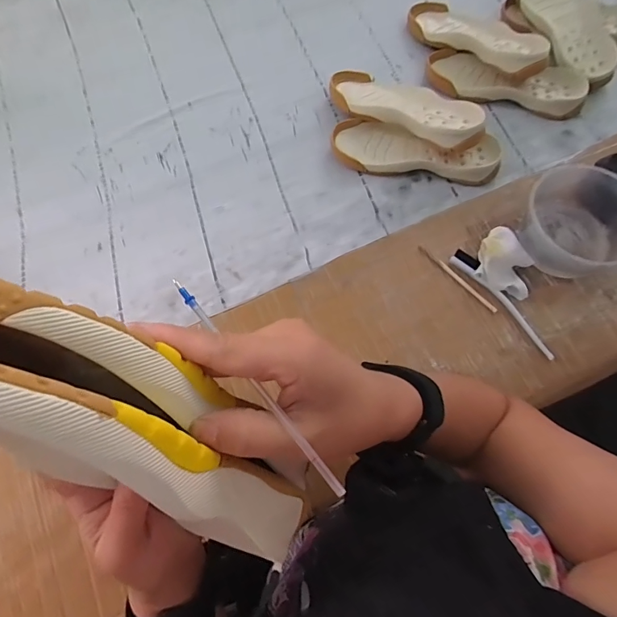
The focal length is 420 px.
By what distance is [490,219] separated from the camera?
0.579 metres

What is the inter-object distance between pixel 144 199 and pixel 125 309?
0.583 feet

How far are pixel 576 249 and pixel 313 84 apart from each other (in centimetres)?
48.1

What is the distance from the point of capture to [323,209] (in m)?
0.623

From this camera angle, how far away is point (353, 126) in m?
0.649

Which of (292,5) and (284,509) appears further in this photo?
(292,5)

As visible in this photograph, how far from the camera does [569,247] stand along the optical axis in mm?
558

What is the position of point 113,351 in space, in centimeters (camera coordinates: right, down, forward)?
(-7.4, 1.6, 16.0)

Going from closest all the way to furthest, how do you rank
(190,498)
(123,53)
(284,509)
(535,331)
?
1. (190,498)
2. (284,509)
3. (535,331)
4. (123,53)

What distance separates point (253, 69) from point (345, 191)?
0.292 m

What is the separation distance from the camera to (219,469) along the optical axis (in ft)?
0.623

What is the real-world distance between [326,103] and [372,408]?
613 millimetres

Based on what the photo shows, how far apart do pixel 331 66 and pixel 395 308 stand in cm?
47.0

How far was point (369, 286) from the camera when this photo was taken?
0.529m

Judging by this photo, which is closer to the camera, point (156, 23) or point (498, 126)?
point (498, 126)

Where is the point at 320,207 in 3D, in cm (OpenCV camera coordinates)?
(1.7, -14.9, 62.5)

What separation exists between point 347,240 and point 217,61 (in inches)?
16.09

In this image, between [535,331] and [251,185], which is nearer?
[535,331]

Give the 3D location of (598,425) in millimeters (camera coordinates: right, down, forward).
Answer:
(744, 301, 1083)

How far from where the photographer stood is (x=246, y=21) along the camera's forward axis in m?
0.765

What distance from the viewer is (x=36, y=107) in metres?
0.691

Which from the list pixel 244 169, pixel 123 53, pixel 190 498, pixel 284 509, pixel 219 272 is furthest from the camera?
pixel 123 53

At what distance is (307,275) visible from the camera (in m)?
0.542
